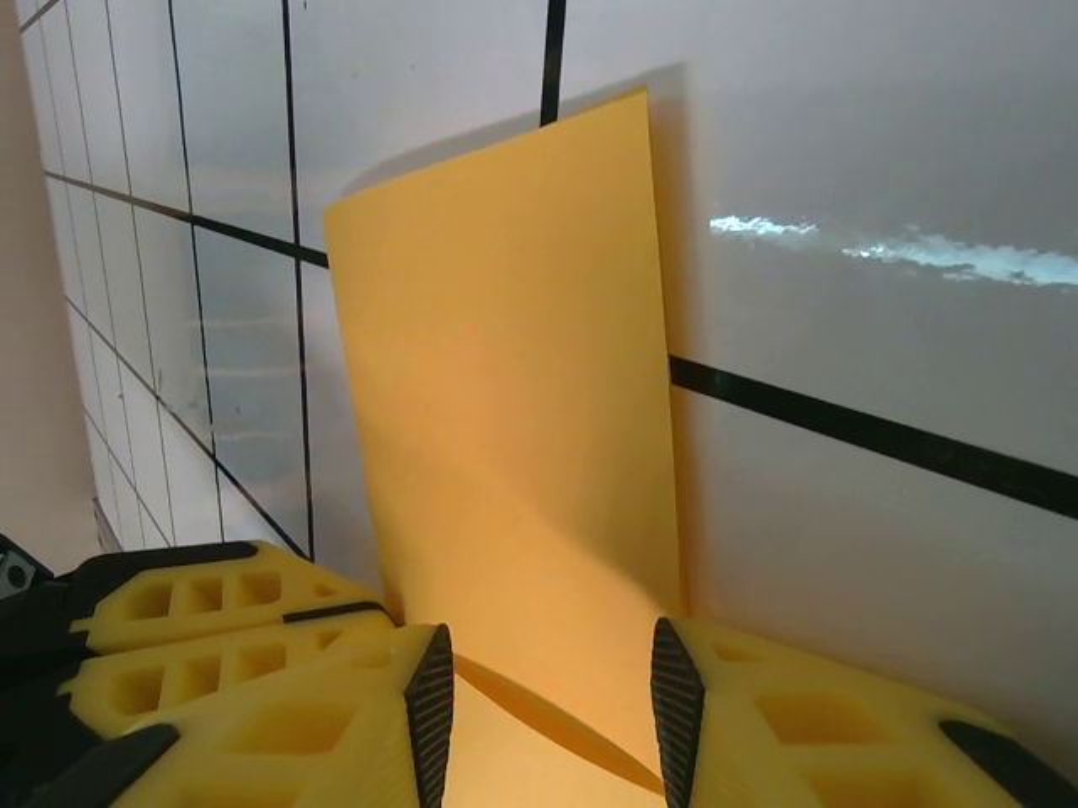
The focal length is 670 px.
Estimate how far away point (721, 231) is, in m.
0.083
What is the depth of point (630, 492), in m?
0.101
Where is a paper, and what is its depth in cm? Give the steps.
Position in the image: (499, 285)
Edge pixels: (484, 149), (528, 690)
Apparent size = sqrt((528 - 484)^2 + (690 - 149)^2) = 543 px
True size: about 10.0 cm
Depth = focal length * true size / apparent size = 670 * 10.0 / 543 = 12.3 cm
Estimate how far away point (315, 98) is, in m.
0.159
